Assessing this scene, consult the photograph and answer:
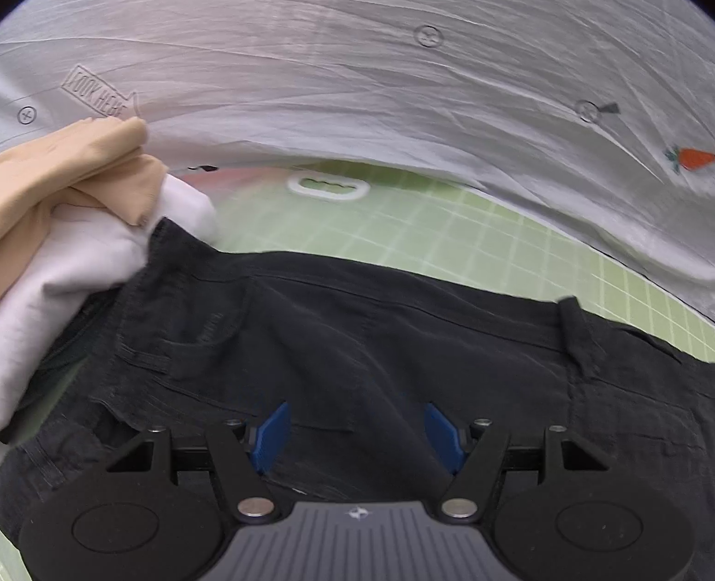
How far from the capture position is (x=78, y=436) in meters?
0.152

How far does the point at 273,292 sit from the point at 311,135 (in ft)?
0.700

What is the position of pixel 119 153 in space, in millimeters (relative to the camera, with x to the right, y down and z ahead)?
(-180, -110, 204)

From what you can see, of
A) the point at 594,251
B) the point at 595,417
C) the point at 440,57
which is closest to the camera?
the point at 595,417

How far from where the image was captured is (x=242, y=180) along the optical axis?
41.6 cm

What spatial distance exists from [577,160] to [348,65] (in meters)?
0.279

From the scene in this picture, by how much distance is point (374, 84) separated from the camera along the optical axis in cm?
34.5

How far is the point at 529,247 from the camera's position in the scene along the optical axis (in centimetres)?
34.4

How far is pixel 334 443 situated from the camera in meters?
0.195

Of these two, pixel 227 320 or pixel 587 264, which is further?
pixel 587 264

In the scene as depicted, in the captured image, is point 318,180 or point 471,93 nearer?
point 471,93

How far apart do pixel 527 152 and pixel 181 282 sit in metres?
0.380

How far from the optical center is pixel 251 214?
1.210 feet

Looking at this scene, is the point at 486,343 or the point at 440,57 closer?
the point at 486,343

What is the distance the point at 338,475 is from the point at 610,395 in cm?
21.8

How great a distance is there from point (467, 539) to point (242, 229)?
355 mm

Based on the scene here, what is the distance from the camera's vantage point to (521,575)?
0.036m

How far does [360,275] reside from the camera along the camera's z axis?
0.283 metres

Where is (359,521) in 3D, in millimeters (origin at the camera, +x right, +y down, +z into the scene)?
(0, 42, 53)

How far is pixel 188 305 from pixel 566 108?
0.420 meters

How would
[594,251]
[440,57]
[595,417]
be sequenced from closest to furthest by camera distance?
[595,417] < [440,57] < [594,251]

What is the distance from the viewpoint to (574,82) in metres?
0.262

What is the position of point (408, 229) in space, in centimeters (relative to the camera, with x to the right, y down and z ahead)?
(5.3, -6.4, 35.3)
